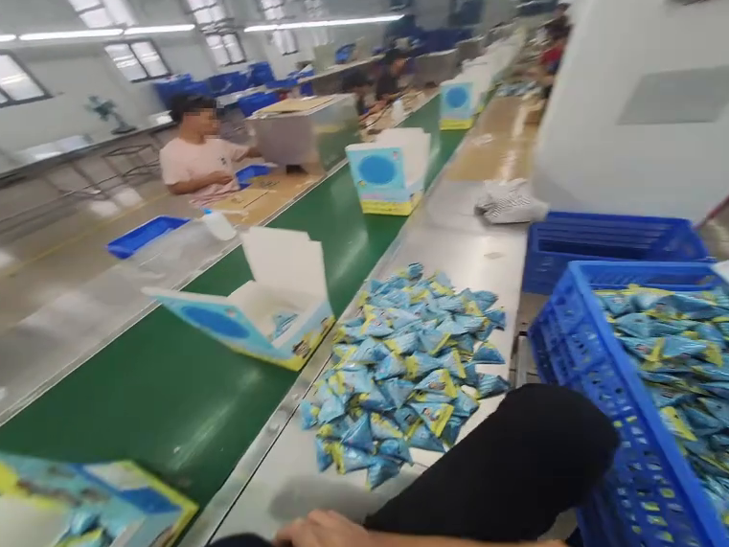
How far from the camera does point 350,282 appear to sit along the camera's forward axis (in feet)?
5.063

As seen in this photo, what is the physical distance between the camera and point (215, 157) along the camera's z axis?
172.4 cm

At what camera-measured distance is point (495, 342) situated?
0.758 metres

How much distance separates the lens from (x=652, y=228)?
153.6 centimetres

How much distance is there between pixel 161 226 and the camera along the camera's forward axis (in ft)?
5.217

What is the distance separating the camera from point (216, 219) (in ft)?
3.813

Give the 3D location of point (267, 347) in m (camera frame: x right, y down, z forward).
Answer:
(-0.205, 0.206, 0.621)

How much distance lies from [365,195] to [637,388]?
1.082 m

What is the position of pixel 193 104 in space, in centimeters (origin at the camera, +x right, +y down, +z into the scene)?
(-85.7, -111.9, 146.6)

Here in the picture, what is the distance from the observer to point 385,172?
1094 mm

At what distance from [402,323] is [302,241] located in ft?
1.042

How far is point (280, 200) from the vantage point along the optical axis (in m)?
1.591

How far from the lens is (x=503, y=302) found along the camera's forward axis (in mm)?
822

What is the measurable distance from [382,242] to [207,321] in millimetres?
965

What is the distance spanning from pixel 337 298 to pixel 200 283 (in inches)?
26.36

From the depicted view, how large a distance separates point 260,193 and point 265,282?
1201 millimetres

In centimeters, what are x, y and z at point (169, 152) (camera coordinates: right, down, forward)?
(-104.9, -85.6, 157.2)
